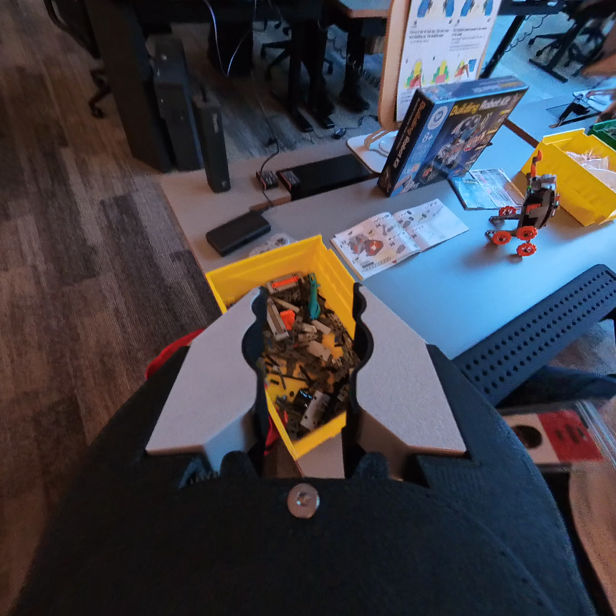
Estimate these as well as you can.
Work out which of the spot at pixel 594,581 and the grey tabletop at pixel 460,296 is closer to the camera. spot at pixel 594,581
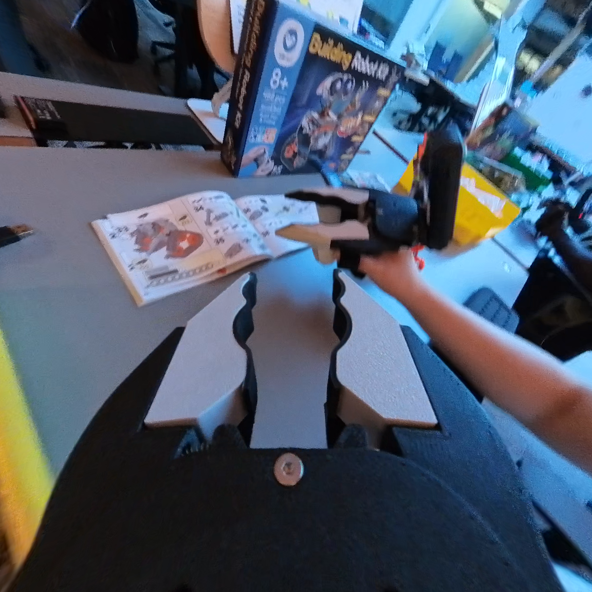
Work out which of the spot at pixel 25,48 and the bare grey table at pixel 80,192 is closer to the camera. bare grey table at pixel 80,192
